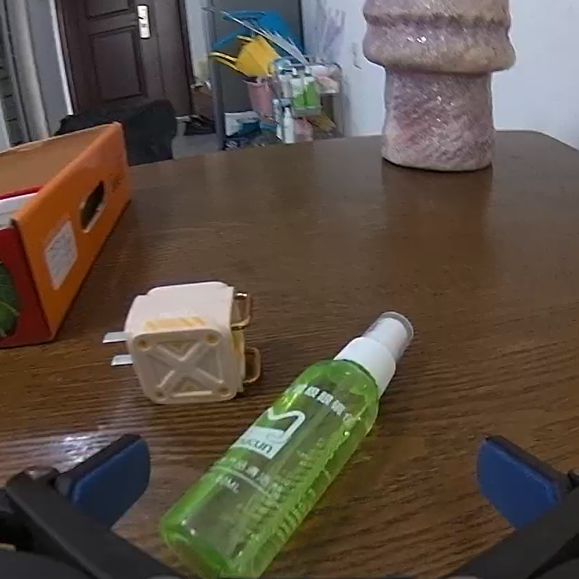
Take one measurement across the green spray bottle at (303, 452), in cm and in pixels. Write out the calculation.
True span ≈ 3.1 cm
Edge pixels: (262, 413), (333, 481)
Apparent span = √((333 - 262)² + (481 - 413)²) = 98 px
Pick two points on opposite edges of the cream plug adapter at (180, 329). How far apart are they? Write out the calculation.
True span ≈ 4.9 cm
Edge pixels: (176, 285), (188, 402)
Apparent span = √((188 - 176)² + (402 - 285)²) = 118 px
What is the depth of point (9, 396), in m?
0.22
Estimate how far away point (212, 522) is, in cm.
12.8
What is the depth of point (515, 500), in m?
0.11
